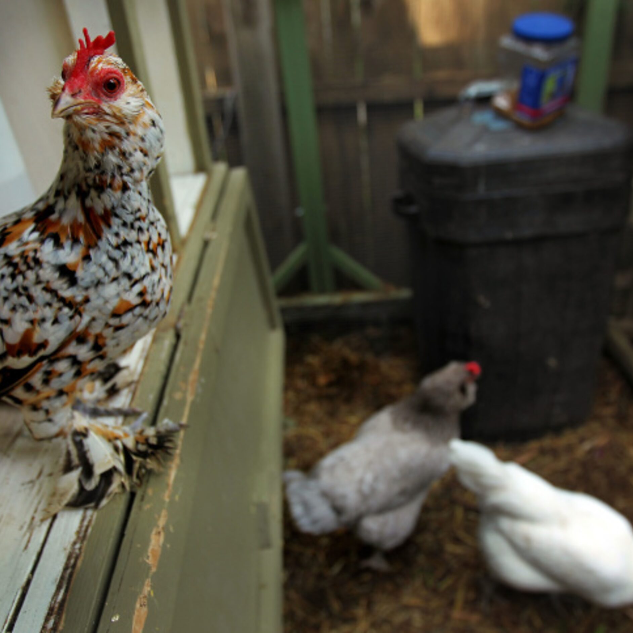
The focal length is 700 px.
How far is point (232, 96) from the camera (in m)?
2.027
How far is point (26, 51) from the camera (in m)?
0.968
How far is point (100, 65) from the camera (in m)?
0.740
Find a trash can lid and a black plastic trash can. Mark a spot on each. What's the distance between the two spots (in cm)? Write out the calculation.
Trash can lid: pixel (511, 140), depth ≈ 154.7 cm
Black plastic trash can: pixel (515, 255), depth ≈ 164.3 cm
Gap in the image plane ≈ 24.9 cm
Depth gap = 164.3 - 154.7 = 9.6 cm
Total distance = √(gap in the image plane² + depth gap²) = √(24.9² + 9.6²) = 26.7 cm
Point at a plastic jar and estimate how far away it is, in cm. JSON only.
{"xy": [539, 65], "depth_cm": 152.6}
